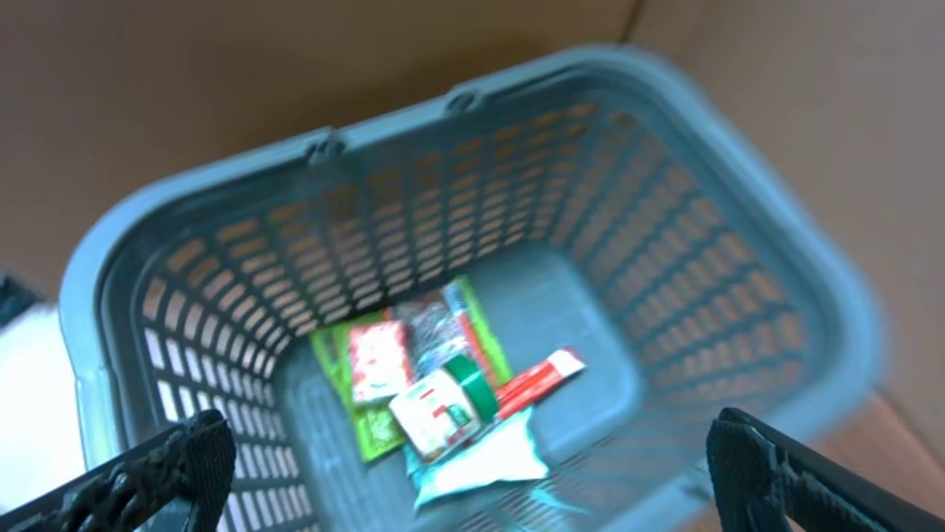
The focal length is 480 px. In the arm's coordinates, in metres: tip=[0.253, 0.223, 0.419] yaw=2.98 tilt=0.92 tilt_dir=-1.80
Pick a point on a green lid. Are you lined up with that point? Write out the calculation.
Green lid: pixel (461, 367)
Spot straight below the gripper: (436, 491)
Offset right in the image ≈ 0.018 m
Offset up in the image ≈ 0.102 m
Image right, in the arm's axes = (cos(yaw), sin(yaw)) = (cos(2.98), sin(2.98)) = (-0.987, 0.161)
Image up, in the arm's axes = (-sin(yaw), cos(yaw)) = (-0.161, -0.987)
Move = offset right × image right + offset up × image up = 0.018 × (-0.987, 0.161) + 0.102 × (-0.161, -0.987) = (-0.034, -0.098) m
Target = tip + move = (0.253, 0.223) + (-0.034, -0.098) = (0.219, 0.125) m
Length of the move = √((-0.034)² + (-0.098)²) = 0.104 m
Lined up (within 0.02 m)? 0.104 ≥ 0.02, so no
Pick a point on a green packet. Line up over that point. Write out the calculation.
Green packet: pixel (378, 435)
Spot straight below the gripper: (436, 491)
Offset right in the image ≈ -0.058 m
Offset up in the image ≈ 0.049 m
Image right, in the arm's axes = (cos(yaw), sin(yaw)) = (cos(2.98), sin(2.98)) = (-0.987, 0.161)
Image up, in the arm's axes = (-sin(yaw), cos(yaw)) = (-0.161, -0.987)
Move = offset right × image right + offset up × image up = -0.058 × (-0.987, 0.161) + 0.049 × (-0.161, -0.987) = (0.049, -0.058) m
Target = tip + move = (0.253, 0.223) + (0.049, -0.058) = (0.302, 0.165) m
Length of the move = √(0.049² + (-0.058)²) = 0.076 m
Already lined up (within 0.02 m)? 0.076 ≥ 0.02, so no
